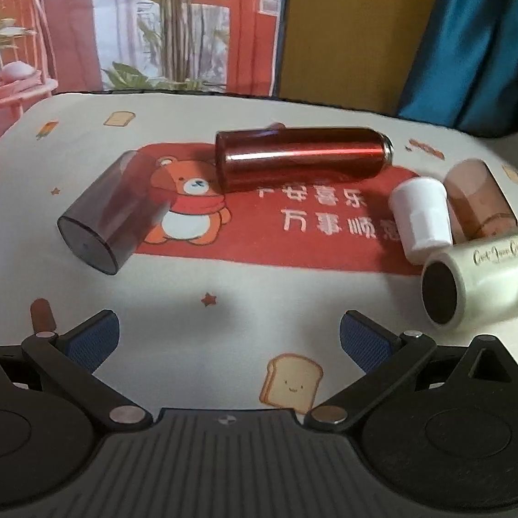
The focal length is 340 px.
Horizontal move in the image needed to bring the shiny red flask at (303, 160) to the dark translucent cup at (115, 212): left.
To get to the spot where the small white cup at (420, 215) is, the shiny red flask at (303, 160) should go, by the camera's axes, 10.2 cm right, 5.7 cm down and 5.5 cm back.
